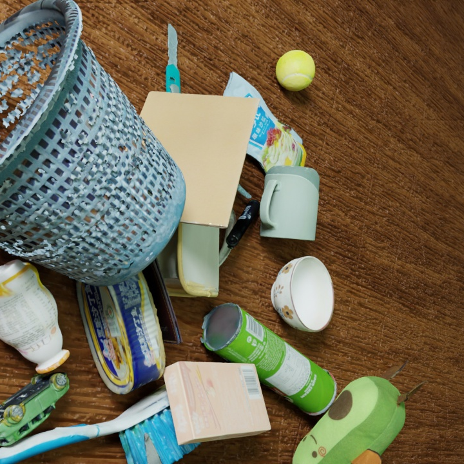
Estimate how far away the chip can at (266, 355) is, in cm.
82.4
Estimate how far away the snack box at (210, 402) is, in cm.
69.1
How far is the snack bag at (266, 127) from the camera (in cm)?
91.5
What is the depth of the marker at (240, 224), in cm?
83.5
